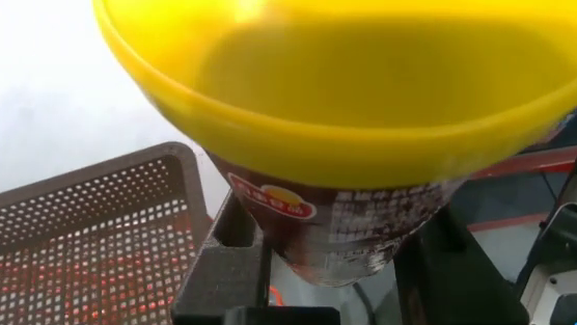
- Does the surface at (134, 246) fall at a range of less than 20 cm from the camera?
- No.
- What is the distance between the camera and the surface at (122, 184), in centimeters?
- Close to 41.9 cm.
- Report the depth value at the surface at (9, 300). Measure in centimeters.
- About 41.2 cm from the camera.
- Camera distance of the surface at (130, 253), in centimeters?
- About 42.6 cm from the camera.
- What depth would a depth sensor at the camera report for the surface at (0, 267), in centimeters?
- Close to 43.4 cm.
